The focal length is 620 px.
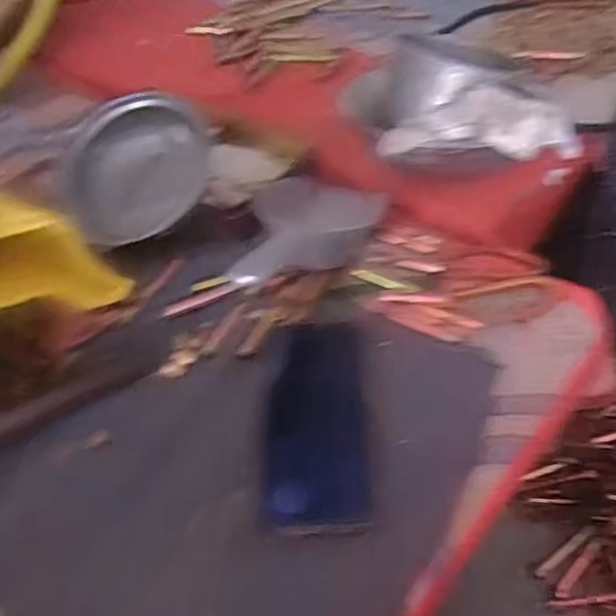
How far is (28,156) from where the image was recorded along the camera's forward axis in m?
0.76

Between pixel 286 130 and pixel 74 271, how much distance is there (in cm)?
43.8

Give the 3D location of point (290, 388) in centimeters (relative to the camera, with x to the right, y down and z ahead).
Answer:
(-1.3, 5.9, 45.3)

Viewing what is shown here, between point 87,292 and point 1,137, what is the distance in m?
0.42

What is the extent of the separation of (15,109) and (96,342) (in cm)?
42.6

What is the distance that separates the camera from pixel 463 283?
1.788 feet

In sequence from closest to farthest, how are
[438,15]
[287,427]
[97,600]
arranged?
1. [97,600]
2. [287,427]
3. [438,15]

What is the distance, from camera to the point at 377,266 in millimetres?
553

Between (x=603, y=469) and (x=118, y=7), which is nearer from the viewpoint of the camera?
(x=603, y=469)

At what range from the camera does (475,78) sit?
1.864 ft

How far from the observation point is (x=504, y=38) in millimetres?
862

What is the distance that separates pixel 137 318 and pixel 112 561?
20.0 cm

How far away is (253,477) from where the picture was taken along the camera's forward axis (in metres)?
0.41

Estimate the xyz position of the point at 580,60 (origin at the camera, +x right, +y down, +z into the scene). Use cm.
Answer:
(34.1, -31.0, 78.2)

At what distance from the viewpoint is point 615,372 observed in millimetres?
913

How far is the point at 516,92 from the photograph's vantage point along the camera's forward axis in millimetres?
567

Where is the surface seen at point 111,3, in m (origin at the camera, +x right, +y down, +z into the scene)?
(-0.313, -0.485, 0.995)

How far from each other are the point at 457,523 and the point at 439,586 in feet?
0.13

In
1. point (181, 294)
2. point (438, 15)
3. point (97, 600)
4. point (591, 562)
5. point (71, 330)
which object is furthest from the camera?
point (438, 15)

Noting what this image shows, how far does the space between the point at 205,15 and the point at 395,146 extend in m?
0.53

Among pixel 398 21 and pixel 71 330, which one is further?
pixel 398 21

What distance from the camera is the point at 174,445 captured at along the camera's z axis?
44.5cm
